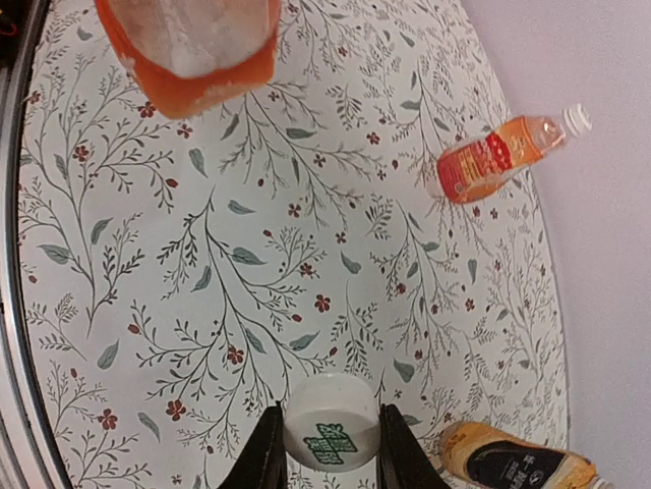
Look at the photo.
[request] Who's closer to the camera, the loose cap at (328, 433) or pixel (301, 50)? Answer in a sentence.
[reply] Between the loose cap at (328, 433) and pixel (301, 50), the one closer to the camera is the loose cap at (328, 433).
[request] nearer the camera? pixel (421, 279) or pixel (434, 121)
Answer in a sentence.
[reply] Between pixel (421, 279) and pixel (434, 121), the one that comes first in depth is pixel (421, 279).
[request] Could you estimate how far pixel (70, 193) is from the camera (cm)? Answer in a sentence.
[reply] In this image, the depth of pixel (70, 193) is roughly 24.8 cm.
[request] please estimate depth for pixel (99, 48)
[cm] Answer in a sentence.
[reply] Measured from the camera, pixel (99, 48) is 27.3 cm away.
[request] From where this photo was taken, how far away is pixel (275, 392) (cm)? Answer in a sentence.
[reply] The z-distance from the camera to pixel (275, 392) is 29.3 cm.
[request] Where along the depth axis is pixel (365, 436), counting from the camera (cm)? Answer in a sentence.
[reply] Pixel (365, 436) lies at roughly 8.3 cm from the camera.
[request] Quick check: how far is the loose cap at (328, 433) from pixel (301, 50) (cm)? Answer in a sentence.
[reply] The distance of the loose cap at (328, 433) from pixel (301, 50) is about 40.5 cm.
